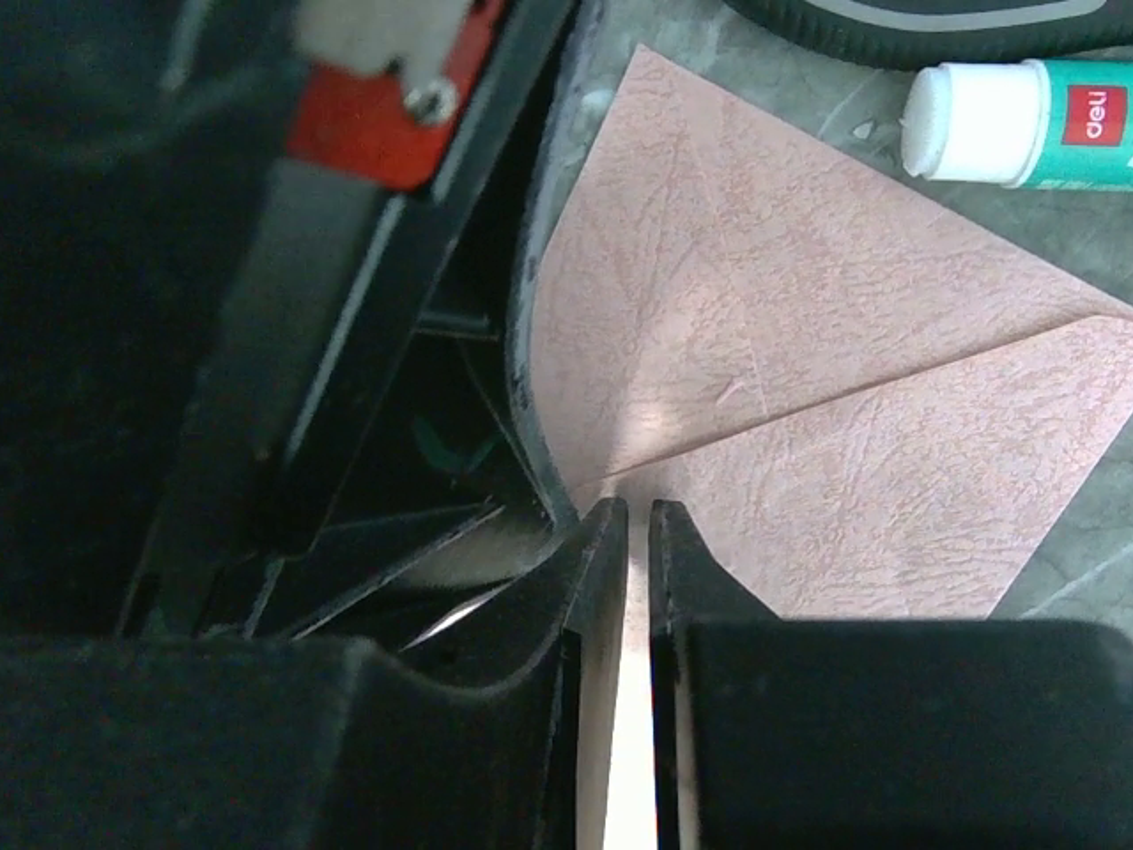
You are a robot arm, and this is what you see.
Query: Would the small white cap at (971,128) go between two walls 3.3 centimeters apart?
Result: yes
